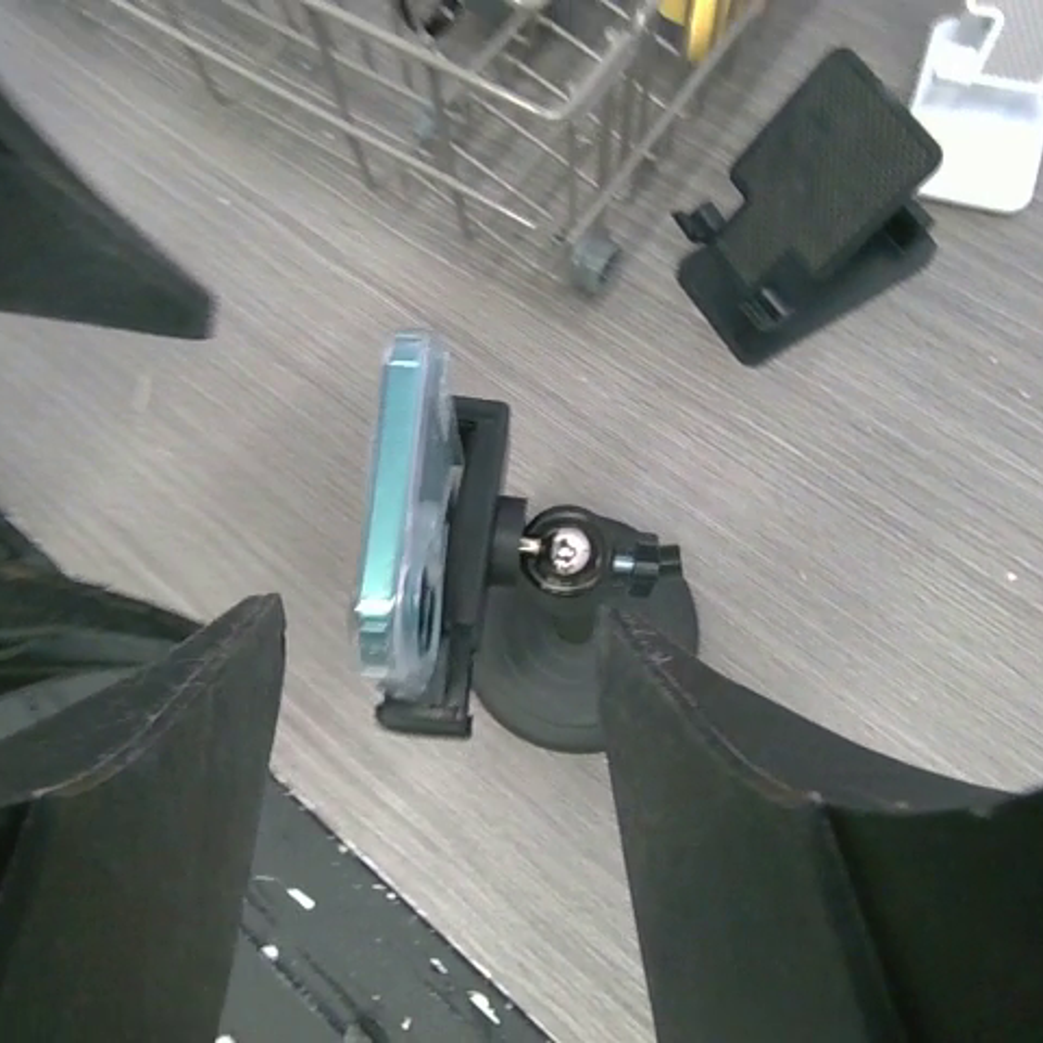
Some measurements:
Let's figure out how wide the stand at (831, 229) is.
12.9 cm
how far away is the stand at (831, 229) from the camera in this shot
35.4 cm
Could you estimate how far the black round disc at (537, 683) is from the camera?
39.3 cm
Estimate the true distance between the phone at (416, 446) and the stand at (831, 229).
27.0 cm
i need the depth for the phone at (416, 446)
17.1 cm
